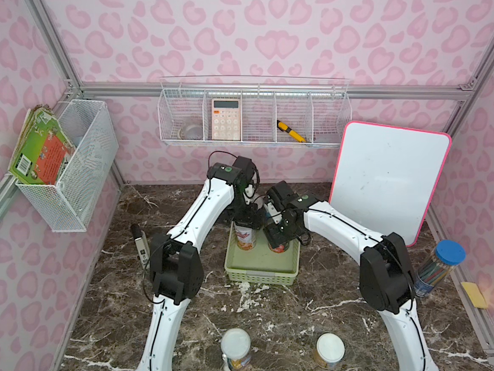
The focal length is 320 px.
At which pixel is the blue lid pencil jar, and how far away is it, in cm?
(449, 253), 79.6 cm
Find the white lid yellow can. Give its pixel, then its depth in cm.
(236, 343), 71.7 cm
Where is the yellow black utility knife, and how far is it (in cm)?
(282, 127), 100.7 cm
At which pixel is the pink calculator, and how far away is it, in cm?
(226, 111), 96.5 cm
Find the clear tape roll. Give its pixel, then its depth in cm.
(195, 132), 99.2 cm
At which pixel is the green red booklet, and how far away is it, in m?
(43, 148), 0.744 m
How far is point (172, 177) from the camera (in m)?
1.259
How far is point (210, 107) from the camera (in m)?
0.970
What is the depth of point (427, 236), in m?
1.067
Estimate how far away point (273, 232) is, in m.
0.900
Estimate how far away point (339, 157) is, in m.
0.921
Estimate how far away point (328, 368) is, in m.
0.807
